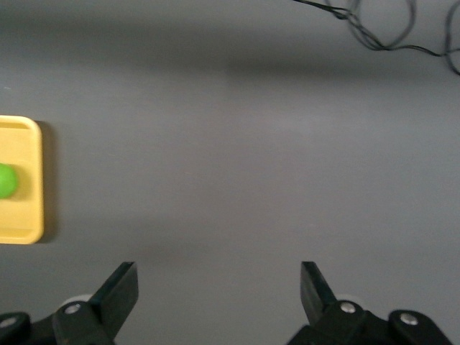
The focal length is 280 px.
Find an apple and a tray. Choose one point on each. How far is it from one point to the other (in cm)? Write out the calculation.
Apple: at (6, 180), depth ≈ 54.7 cm
Tray: at (32, 144), depth ≈ 55.8 cm
Difference in the image plane ≈ 8.7 cm
Depth difference = 55.8 - 54.7 = 1.1 cm
Straight-line distance = √(difference in the image plane² + depth difference²) = √(8.7² + 1.1²) = 8.8 cm
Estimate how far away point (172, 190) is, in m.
0.599
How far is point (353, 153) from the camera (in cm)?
59.8
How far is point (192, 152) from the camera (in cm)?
59.2
